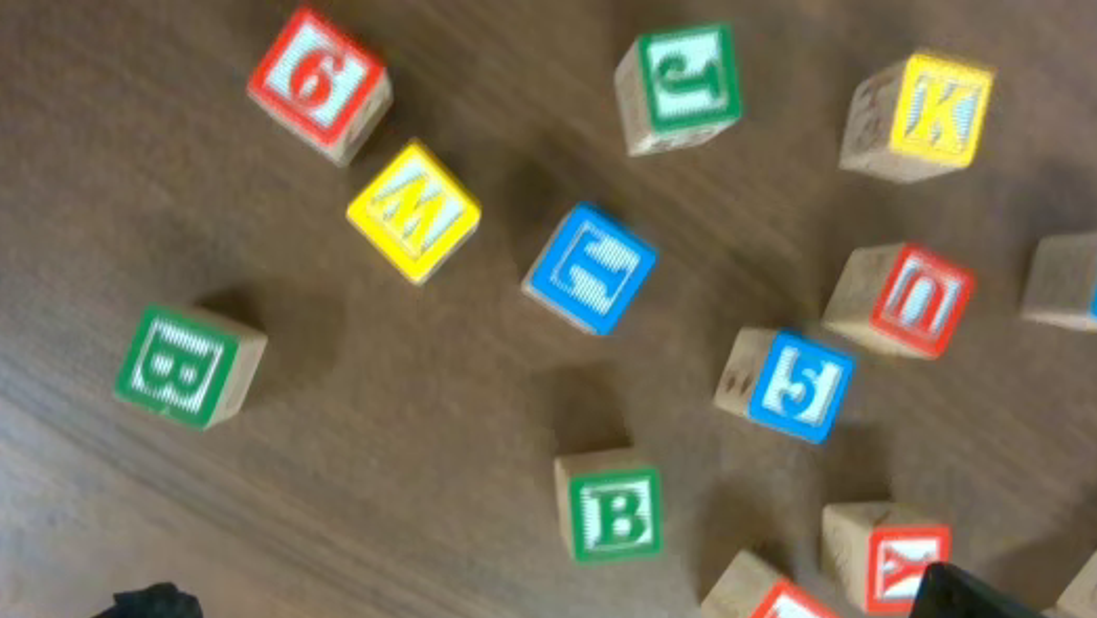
**Question:** Determine the physical width of the green cube seen at (606,480).
**Answer:** The green cube seen at (606,480): about 3.4 cm.

**Question:** Please give distance of the green cube seen at (606,480) from the green-edged cube seen at (187,373).
**Answer:** approx 13.3 cm

**Question:** Checking: how far is the green cube seen at (606,480) from my camera right now?
**Answer:** Approximately 22.1 cm.

